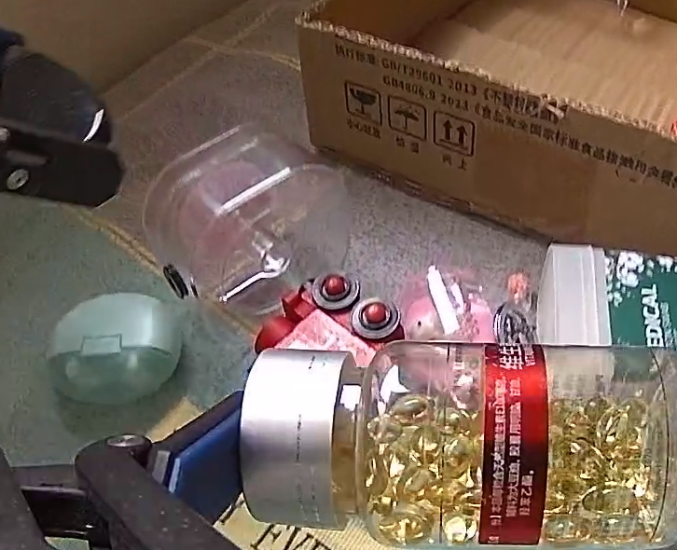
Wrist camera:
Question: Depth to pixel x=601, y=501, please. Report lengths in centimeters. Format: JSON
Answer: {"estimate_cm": 10.7}

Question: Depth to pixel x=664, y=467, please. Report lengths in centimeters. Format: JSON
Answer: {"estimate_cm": 10.6}

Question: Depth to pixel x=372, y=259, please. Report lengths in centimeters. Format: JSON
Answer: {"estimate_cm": 31.2}

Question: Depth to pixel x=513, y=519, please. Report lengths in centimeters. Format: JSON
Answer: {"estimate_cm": 10.8}

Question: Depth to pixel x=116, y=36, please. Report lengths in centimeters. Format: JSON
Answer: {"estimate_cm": 43.3}

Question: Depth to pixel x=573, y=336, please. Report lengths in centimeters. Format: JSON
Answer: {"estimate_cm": 22.5}

